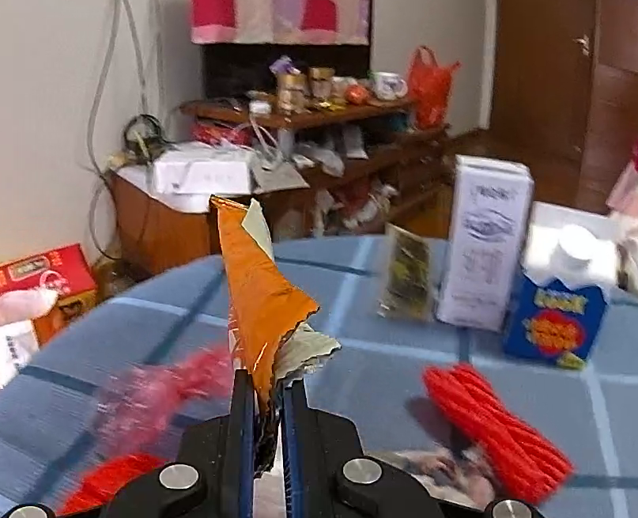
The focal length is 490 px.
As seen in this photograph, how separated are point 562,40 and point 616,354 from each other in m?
3.764

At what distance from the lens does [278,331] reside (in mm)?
109

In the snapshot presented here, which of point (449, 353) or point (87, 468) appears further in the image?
point (449, 353)

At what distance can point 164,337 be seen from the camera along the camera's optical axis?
34.8 centimetres

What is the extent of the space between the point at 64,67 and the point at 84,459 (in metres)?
1.339

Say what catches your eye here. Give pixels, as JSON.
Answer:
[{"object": "orange wrapper", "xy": [258, 294]}]

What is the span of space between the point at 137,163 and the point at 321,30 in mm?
884

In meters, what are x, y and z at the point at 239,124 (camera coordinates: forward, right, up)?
(1.457, -0.239, 0.416)

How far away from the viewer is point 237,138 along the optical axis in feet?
4.776

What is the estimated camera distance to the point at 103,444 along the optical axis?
25.1cm

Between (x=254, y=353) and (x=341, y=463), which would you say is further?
(x=254, y=353)

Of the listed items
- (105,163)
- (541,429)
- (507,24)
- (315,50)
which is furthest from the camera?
(507,24)

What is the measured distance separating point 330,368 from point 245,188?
2.975ft

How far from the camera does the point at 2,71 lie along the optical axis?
1.070m

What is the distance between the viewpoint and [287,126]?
4.485 feet

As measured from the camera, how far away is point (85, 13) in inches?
47.46

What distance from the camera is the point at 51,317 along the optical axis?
1013 millimetres

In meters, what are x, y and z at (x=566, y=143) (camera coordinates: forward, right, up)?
(3.466, 1.995, 0.902)
